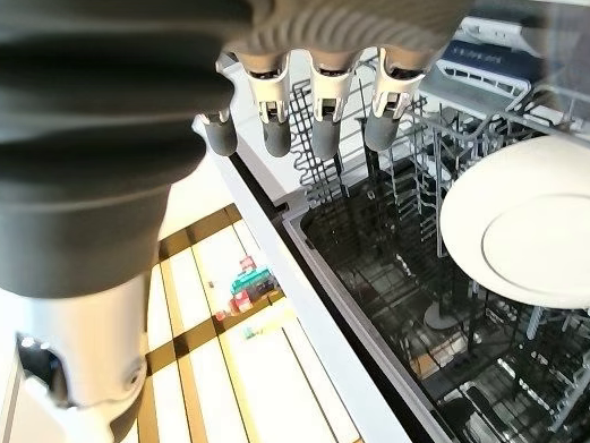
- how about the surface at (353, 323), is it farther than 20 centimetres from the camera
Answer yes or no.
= yes
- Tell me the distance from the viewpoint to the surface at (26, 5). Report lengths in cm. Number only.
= 4.3
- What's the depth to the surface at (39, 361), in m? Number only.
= 0.060
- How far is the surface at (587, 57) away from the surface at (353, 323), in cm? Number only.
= 30.7
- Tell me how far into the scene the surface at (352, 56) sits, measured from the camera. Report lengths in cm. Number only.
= 12.3
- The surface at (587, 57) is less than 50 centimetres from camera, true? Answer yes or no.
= yes
